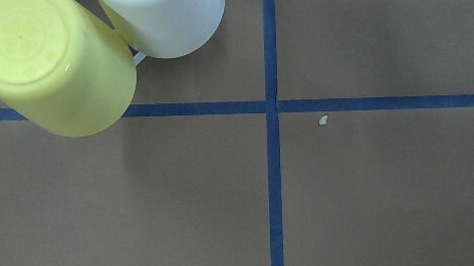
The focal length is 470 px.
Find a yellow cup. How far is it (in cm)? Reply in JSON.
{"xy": [37, 50], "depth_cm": 21.0}
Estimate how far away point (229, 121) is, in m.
0.363
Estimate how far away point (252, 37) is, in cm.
36.7
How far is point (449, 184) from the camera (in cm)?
35.4
